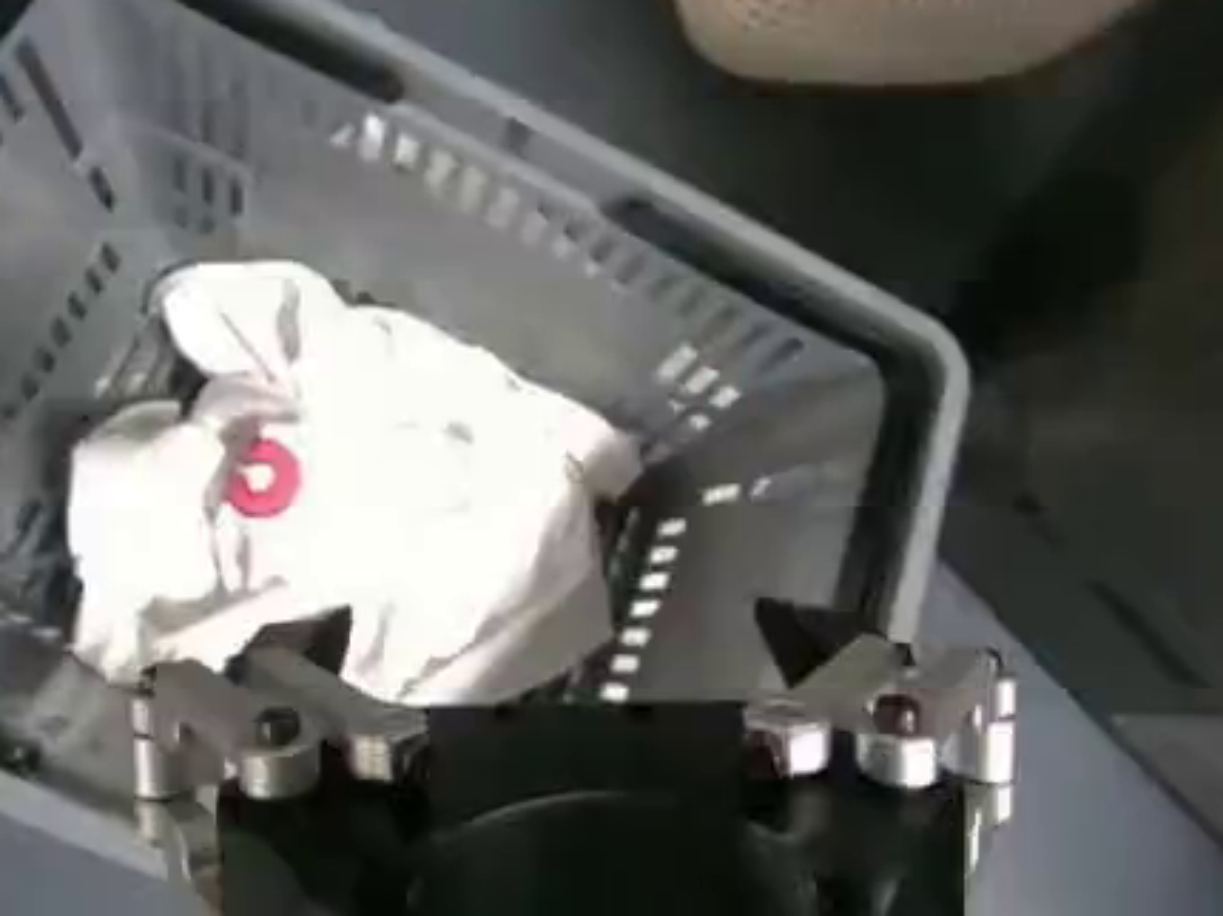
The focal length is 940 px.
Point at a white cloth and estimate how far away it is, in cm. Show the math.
Pixel: (354, 510)
Edge pixels: (73, 459), (598, 504)
Span in the image = √((598 - 73)² + (504 - 459)²) = 527 px
Actual span ≈ 28.4 cm
Distance = focal length × actual span / span in the image = 940 × 28.4 / 527 = 50.7 cm
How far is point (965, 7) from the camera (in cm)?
56.1
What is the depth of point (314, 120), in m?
0.43
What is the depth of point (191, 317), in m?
0.52
